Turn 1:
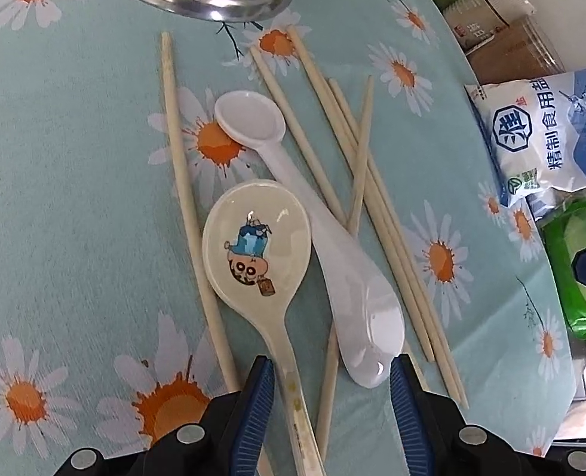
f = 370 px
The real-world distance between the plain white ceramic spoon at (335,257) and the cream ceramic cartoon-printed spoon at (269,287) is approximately 3cm.
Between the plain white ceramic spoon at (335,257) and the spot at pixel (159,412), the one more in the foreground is the spot at pixel (159,412).
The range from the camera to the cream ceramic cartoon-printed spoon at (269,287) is 13cm.
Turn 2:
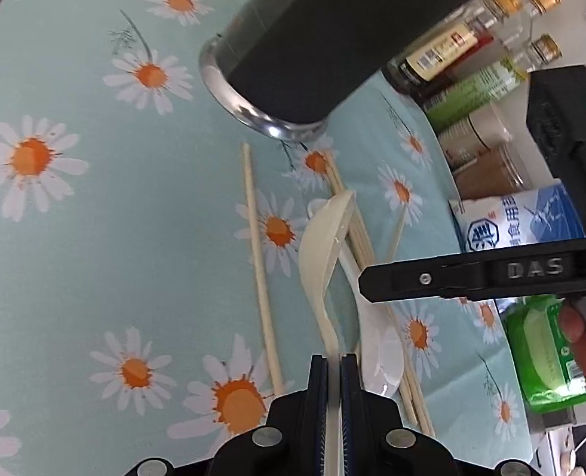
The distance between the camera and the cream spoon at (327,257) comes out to 13cm.
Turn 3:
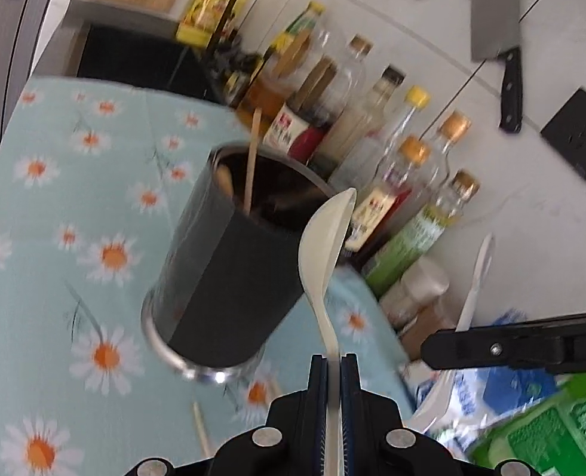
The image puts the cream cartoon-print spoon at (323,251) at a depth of 13cm.
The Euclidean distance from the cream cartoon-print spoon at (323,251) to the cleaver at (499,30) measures 48cm.
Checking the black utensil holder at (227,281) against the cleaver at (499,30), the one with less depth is the black utensil holder.
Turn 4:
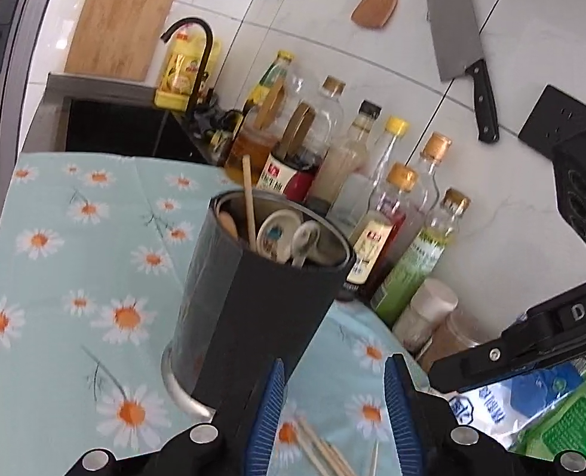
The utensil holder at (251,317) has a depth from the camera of 23cm.
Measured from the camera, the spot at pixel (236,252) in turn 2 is 20cm away.
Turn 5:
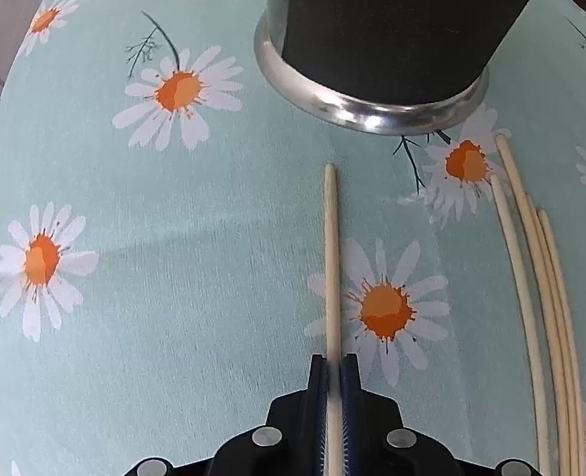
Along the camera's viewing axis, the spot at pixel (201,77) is 16cm out.
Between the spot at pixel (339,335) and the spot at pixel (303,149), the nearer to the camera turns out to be the spot at pixel (339,335).
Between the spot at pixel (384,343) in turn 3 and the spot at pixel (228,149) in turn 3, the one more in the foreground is the spot at pixel (228,149) in turn 3.
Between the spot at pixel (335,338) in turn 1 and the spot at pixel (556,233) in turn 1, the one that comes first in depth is the spot at pixel (335,338) in turn 1.
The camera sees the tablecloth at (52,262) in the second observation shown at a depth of 14cm.
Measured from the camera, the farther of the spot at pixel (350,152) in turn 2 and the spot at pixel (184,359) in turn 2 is the spot at pixel (350,152) in turn 2.
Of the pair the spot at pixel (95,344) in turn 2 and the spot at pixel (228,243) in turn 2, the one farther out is the spot at pixel (228,243) in turn 2.
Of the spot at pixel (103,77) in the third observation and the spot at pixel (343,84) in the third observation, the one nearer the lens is the spot at pixel (343,84) in the third observation.
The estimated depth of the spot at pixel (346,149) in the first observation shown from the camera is 18cm.
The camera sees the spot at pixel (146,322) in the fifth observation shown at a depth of 13cm.
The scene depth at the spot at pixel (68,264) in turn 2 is 14cm.
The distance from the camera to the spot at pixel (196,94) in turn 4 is 95cm.
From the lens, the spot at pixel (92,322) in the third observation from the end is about 27cm away.
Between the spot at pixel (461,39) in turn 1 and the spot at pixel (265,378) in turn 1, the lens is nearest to the spot at pixel (265,378) in turn 1.
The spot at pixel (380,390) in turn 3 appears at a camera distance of 37cm.
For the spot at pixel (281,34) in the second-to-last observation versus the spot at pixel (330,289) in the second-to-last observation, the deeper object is the spot at pixel (281,34) in the second-to-last observation.
